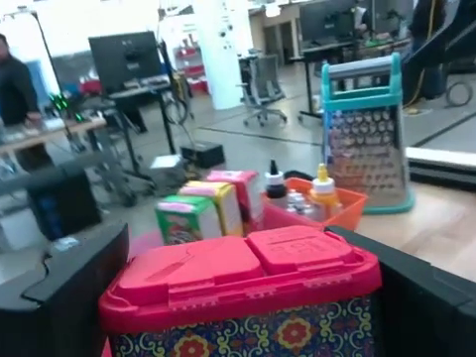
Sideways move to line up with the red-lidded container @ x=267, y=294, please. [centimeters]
0.4 cm right
